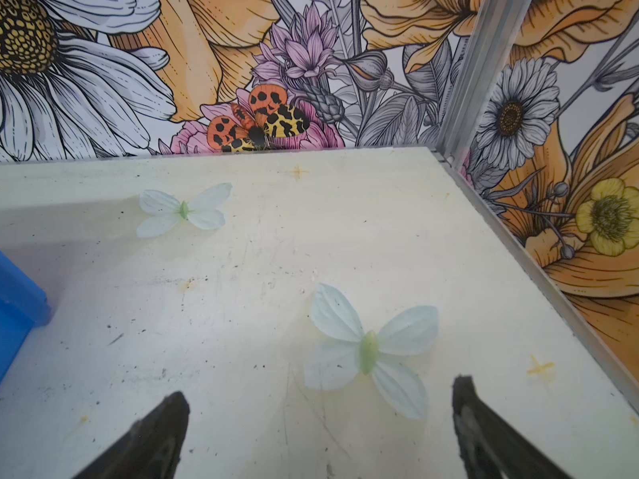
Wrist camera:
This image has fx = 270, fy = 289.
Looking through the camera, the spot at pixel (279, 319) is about 21.4 centimeters away.
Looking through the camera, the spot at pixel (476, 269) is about 25.4 centimeters away.
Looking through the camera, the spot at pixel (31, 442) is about 15.4 centimeters away.
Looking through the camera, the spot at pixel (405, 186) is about 34.4 centimeters away.
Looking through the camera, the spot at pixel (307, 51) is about 35.7 centimeters away.
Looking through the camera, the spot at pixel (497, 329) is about 21.2 centimeters away.
